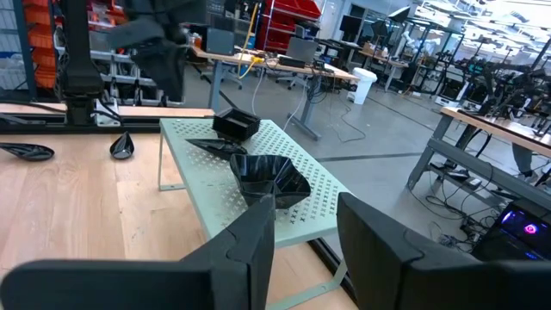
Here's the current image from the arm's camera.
Prompt: Tell me the sideways offset of the wavy plate @ (x=271, y=176) relative to the end effector.
Response: Left by 0.018 m

Prompt: Tell me which way, left or right, the TCP should go for the stand @ (x=207, y=184).
Response: Left

Prompt: Along the gripper's forward direction, how far do the fingertips have left to the stand @ (x=207, y=184)?
Response: 0.229 m

Prompt: In the direction the gripper is pointing, how far off is the wavy plate @ (x=271, y=176)?
Response: 0.256 m

